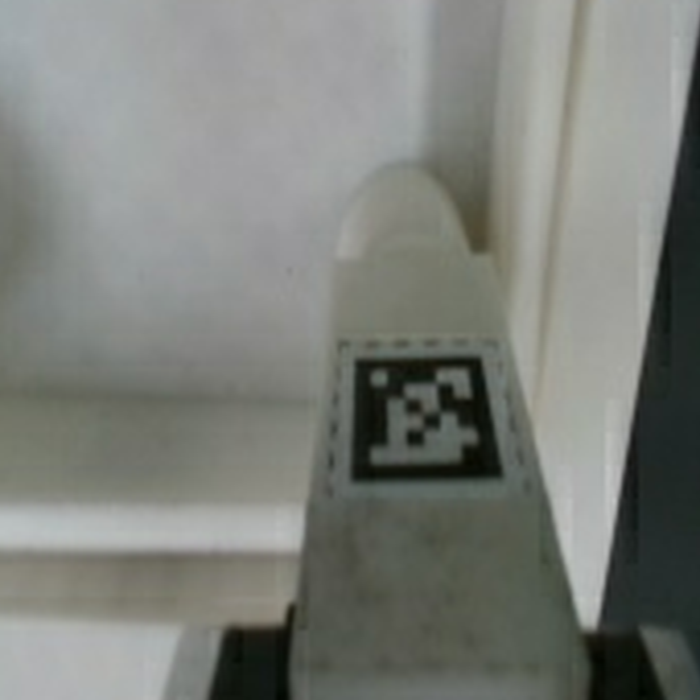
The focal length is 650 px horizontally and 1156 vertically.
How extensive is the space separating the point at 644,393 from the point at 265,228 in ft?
0.327

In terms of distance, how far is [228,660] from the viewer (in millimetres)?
78

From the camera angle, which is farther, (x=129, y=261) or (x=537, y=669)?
(x=129, y=261)

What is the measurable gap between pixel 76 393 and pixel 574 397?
11.2 cm

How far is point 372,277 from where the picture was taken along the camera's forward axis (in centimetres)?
10.5

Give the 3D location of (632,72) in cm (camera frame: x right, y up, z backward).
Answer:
(5.2, 2.9, -11.7)

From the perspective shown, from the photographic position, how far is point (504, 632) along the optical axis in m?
0.067

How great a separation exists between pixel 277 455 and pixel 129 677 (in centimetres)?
4.1

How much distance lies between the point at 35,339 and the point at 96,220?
0.074 feet

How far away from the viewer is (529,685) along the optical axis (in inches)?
2.54

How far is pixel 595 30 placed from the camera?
11.5 centimetres

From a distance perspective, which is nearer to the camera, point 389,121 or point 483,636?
point 483,636

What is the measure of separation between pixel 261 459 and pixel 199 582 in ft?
0.064

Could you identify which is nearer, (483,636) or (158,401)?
(483,636)

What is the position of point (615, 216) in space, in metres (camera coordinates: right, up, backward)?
(0.051, 0.015, -0.123)

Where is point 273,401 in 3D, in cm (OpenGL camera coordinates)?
(-1.8, -0.7, -15.9)

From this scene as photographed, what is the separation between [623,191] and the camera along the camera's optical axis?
0.401 ft

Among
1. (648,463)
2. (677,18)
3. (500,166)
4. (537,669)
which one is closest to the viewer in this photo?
(537,669)

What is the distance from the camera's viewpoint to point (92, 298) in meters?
0.150

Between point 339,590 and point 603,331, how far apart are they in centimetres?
8.0

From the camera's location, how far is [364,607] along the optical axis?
0.069 metres

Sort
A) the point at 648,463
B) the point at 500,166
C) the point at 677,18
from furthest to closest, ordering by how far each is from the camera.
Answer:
the point at 648,463 → the point at 500,166 → the point at 677,18

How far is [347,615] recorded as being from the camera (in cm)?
6.9
